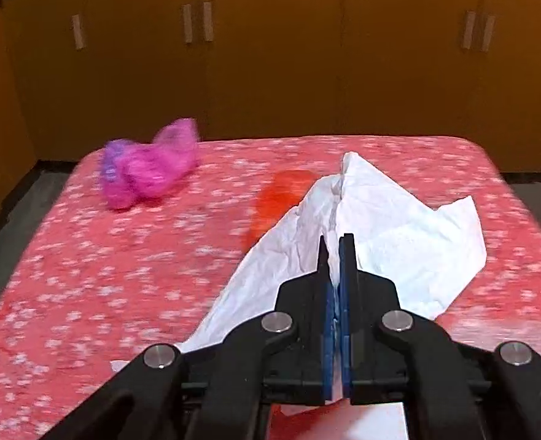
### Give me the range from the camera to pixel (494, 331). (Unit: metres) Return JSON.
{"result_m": 0.259}

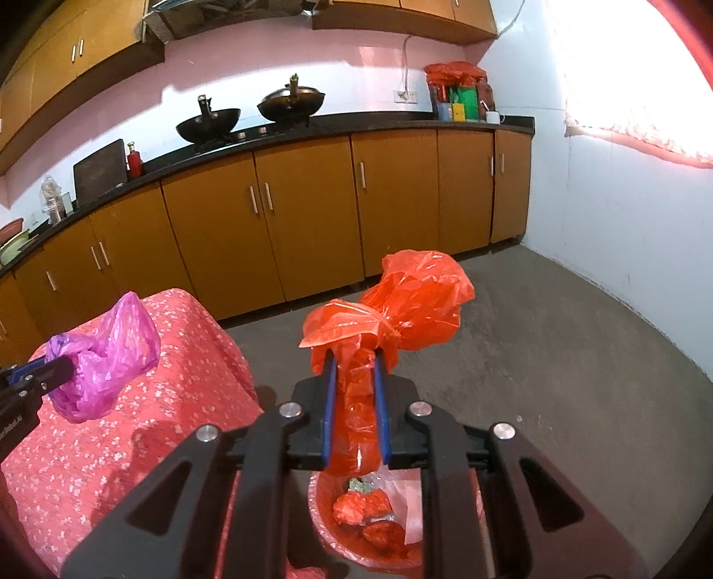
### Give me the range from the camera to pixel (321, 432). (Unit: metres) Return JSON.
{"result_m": 0.071}

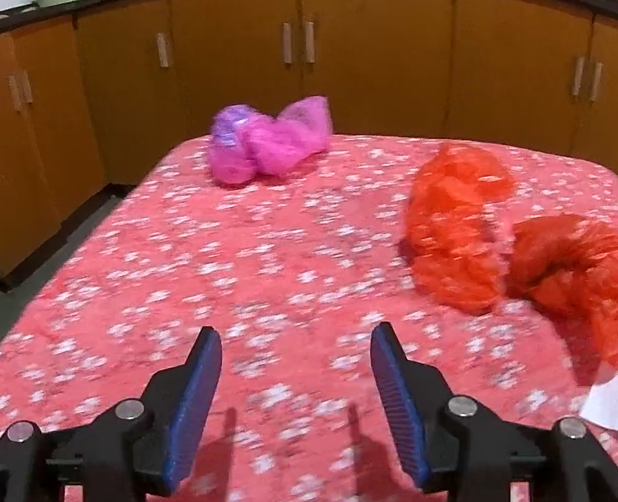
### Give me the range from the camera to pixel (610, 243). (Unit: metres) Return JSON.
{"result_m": 0.166}

